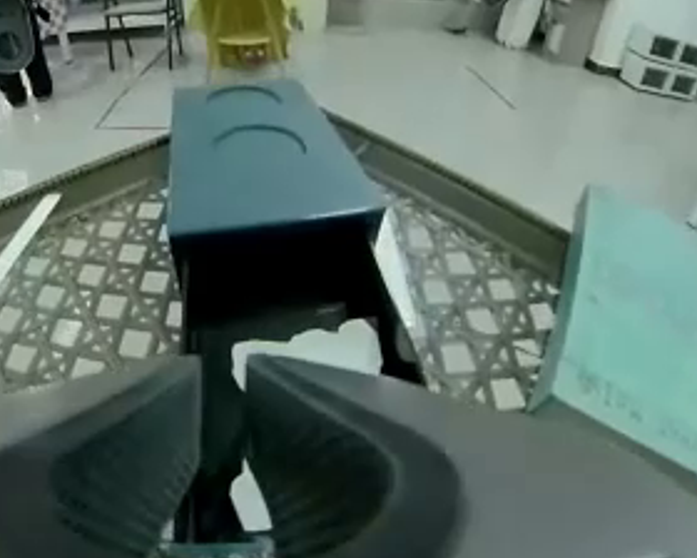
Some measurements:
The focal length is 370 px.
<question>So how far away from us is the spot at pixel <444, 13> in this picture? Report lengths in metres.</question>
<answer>Around 3.371 metres.</answer>
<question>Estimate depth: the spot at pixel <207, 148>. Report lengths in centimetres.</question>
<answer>Maybe 28.4 centimetres.</answer>
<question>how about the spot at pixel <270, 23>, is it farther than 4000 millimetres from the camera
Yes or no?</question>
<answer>no</answer>
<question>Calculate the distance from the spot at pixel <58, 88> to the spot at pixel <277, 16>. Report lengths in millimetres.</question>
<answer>Around 1605 millimetres.</answer>
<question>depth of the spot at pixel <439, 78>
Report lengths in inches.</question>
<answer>Maybe 97.6 inches.</answer>
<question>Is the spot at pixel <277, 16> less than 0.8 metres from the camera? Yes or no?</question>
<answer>no</answer>
